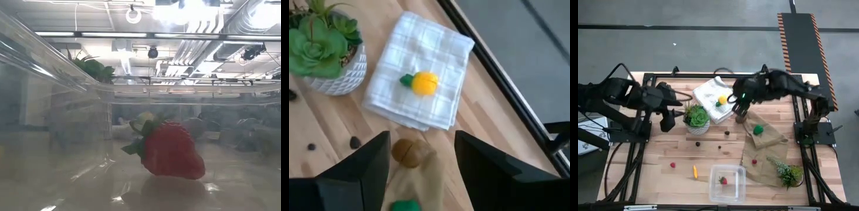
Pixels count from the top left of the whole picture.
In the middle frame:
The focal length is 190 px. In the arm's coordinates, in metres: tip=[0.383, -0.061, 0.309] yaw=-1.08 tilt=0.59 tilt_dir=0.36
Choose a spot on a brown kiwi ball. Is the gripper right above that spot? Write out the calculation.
Brown kiwi ball: pixel (409, 153)
Spot straight below the gripper: (400, 145)
Gap right in the image ≈ 0.018 m
Gap up in the image ≈ -0.014 m
Image right, in the arm's axes = (cos(yaw), sin(yaw)) = (cos(-1.08), sin(-1.08)) = (0.471, -0.882)
Image up, in the arm's axes = (-sin(yaw), cos(yaw)) = (0.882, 0.471)
Move = gap right × image right + gap up × image up = 0.018 × (0.471, -0.882) + (-0.014) × (0.882, 0.471) = (-0.004, -0.022) m
Target = tip + move = (0.383, -0.061) + (-0.004, -0.022) = (0.379, -0.083) m
Distance to move = √((-0.004)² + (-0.022)²) = 0.022 m
Lined up (within 0.02 m)? 0.022 ≥ 0.02, so no
